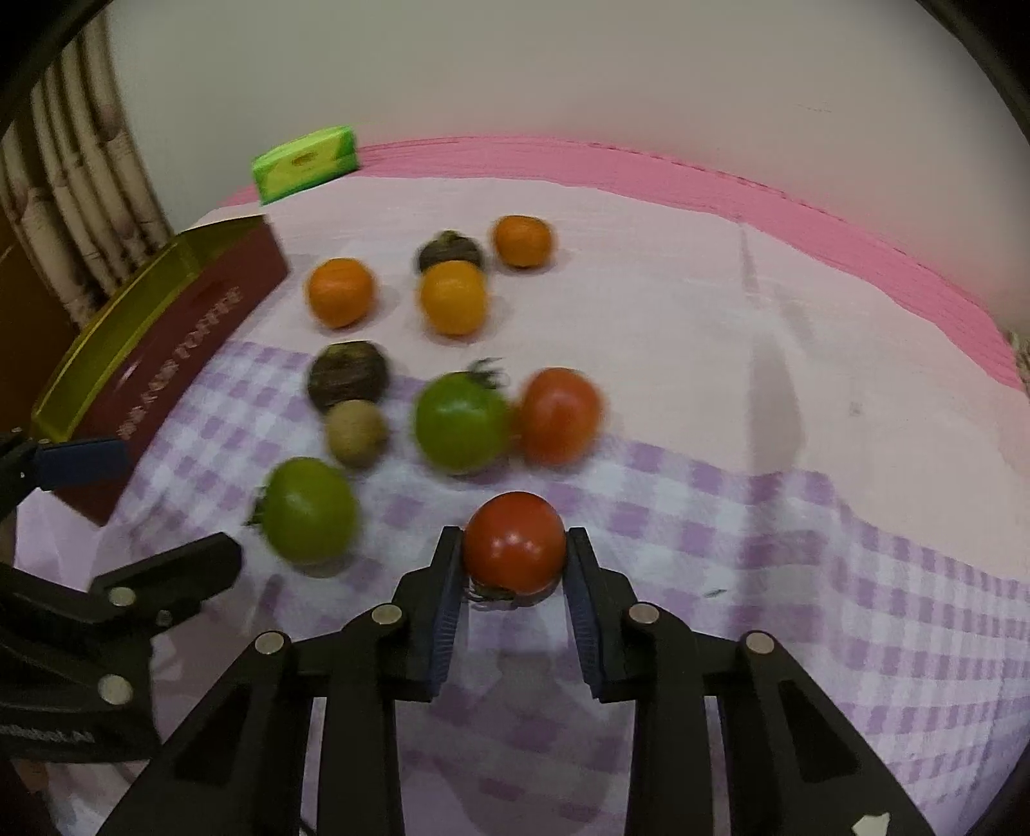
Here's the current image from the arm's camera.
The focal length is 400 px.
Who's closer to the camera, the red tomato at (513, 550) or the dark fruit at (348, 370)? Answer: the red tomato
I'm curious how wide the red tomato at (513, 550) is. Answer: 0.028 meters
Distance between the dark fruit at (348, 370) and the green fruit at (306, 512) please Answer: 0.065 meters
